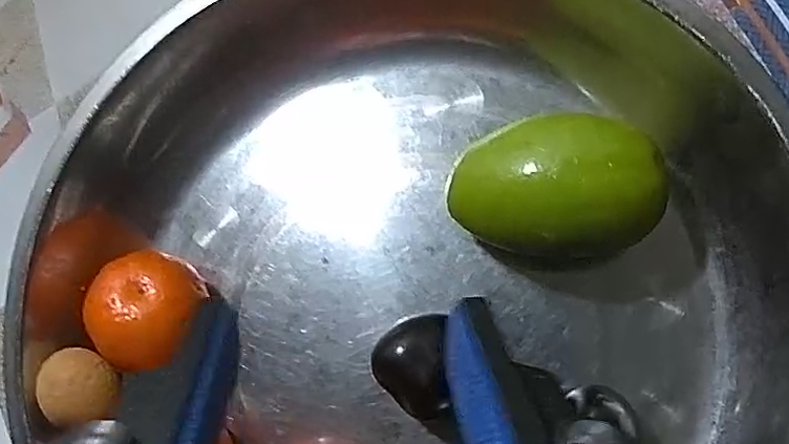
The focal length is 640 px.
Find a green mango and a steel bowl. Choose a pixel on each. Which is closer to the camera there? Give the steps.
Green mango: at (563, 184), depth ≈ 14.6 cm
Steel bowl: at (284, 127), depth ≈ 20.1 cm
Compare the depths: 14.6 < 20.1
Closer: green mango
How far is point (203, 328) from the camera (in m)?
0.11
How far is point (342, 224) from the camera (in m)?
0.19
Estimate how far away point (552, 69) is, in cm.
18.1
